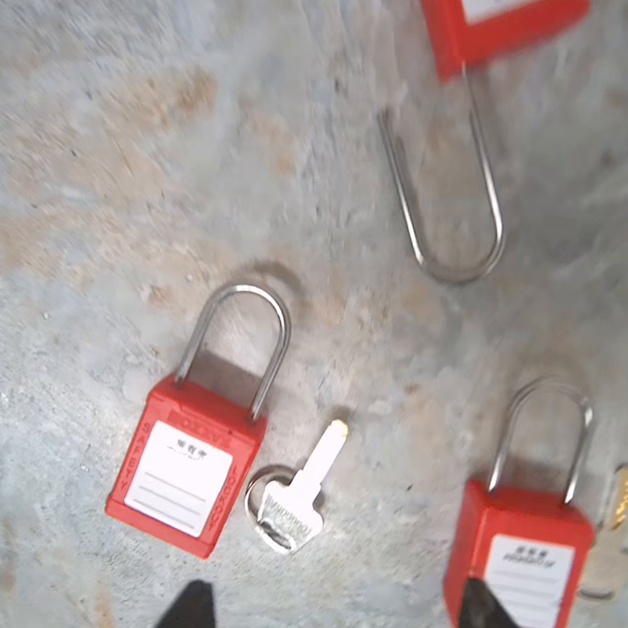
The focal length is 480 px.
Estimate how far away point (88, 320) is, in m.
0.170
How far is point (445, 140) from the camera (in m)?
0.156
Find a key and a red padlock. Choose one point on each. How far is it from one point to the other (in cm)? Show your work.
Key: at (608, 569), depth: about 18.3 cm
Red padlock: at (197, 438), depth: about 15.6 cm
Offset in the image plane: about 15.8 cm
Depth offset = 18.3 - 15.6 = 2.7 cm
Total distance = sqrt(offset in the image plane^2 + depth offset^2) = sqrt(15.8^2 + 2.7^2) = 16.0 cm
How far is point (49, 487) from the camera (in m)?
0.182
